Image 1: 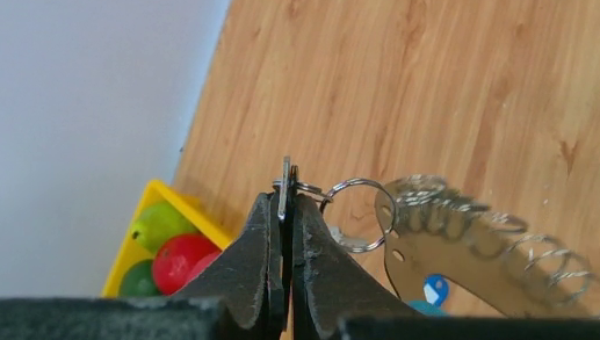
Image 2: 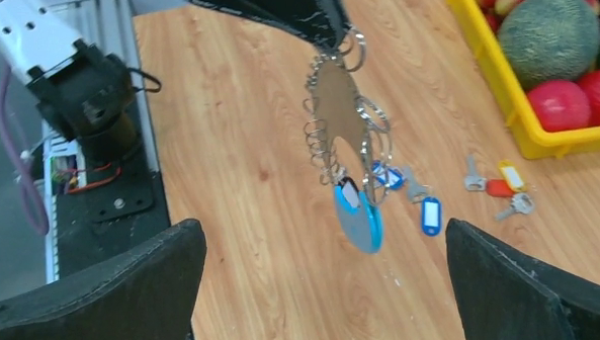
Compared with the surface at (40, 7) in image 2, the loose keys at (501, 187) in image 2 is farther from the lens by 9 cm.
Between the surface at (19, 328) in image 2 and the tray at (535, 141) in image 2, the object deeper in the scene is the tray at (535, 141) in image 2.
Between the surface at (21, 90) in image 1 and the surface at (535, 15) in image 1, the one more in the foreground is the surface at (535, 15) in image 1.
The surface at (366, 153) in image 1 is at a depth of 48 cm.
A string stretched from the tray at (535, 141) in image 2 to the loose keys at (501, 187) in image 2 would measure 7 cm.
